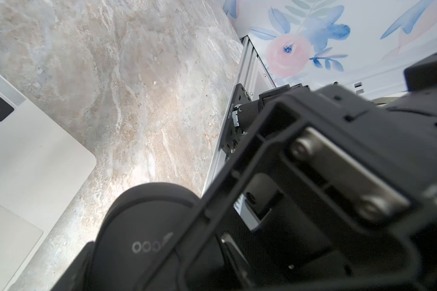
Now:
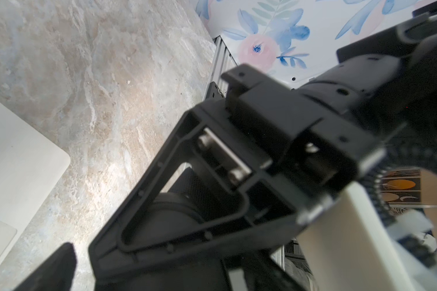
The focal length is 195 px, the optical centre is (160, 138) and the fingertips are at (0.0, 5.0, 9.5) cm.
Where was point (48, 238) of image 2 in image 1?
[72, 240]
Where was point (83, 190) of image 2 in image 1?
[107, 193]
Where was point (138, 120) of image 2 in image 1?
[163, 122]
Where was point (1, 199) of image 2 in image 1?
[29, 199]
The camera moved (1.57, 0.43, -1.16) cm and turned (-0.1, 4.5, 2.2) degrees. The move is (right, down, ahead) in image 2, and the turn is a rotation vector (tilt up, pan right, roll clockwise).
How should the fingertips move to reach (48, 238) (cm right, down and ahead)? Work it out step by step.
In image 1: (72, 240)
Lens distortion: small
Corrected for the turn = (72, 240) rotated by (0.1, -4.5, -2.2) degrees = (57, 247)
Parallax in x = 57 - 48 = 9 px, too small to triangulate
Estimated depth: about 21.1 cm
Right of the camera: about -12.1 cm
Down from the camera: about 10.0 cm
Offset = (right, down, depth) - fingertips = (-12.1, 10.0, 21.1) - (0.0, 5.0, 9.5) = (-12.1, 5.0, 11.6) cm
Between the fingers? no
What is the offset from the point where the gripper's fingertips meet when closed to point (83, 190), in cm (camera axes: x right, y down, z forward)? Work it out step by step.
In image 1: (107, 193)
Lens distortion: small
Corrected for the turn = (107, 193) rotated by (0.1, -4.5, -2.2) degrees = (92, 196)
Parallax in x = 92 - 83 = 9 px, too small to triangulate
Estimated depth: about 24.6 cm
Right of the camera: about -9.6 cm
Down from the camera: about 6.1 cm
Offset = (right, down, depth) - fingertips = (-9.6, 6.1, 24.6) - (0.0, 5.0, 9.5) = (-9.6, 1.1, 15.1) cm
Between the fingers? no
